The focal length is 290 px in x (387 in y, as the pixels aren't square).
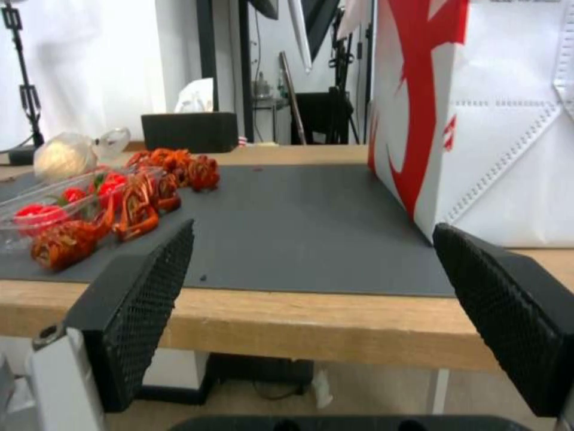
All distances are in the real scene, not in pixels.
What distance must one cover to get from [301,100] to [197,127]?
6.733 feet

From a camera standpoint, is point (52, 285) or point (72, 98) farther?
point (72, 98)

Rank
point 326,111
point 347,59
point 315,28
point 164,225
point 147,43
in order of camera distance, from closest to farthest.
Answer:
point 164,225, point 147,43, point 315,28, point 347,59, point 326,111

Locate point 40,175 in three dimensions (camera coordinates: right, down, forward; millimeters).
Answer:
(-438, -54, 514)

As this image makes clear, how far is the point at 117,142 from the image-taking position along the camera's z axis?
1.825ft

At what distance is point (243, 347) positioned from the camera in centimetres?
20.0

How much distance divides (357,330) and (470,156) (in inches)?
6.17

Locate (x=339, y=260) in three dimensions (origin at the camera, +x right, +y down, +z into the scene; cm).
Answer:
(4.5, 2.9, 25.5)

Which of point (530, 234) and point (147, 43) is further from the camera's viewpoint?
point (147, 43)

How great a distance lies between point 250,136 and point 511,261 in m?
1.47

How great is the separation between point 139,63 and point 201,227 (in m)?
0.65

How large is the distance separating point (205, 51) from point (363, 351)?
3.056ft

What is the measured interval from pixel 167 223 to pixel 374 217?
24.0cm

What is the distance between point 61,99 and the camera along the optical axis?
0.88 meters

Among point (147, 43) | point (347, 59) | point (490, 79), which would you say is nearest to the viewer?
point (490, 79)

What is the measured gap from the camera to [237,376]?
118.2cm

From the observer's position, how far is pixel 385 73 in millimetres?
359

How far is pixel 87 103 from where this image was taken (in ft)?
2.86

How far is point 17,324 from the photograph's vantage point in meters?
0.23

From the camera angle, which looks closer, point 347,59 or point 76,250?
point 76,250

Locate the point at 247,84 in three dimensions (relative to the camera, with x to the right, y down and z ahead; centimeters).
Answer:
(-18.7, -46.3, 137.1)

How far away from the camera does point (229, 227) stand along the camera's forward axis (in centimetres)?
32.7

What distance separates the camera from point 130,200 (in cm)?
32.7
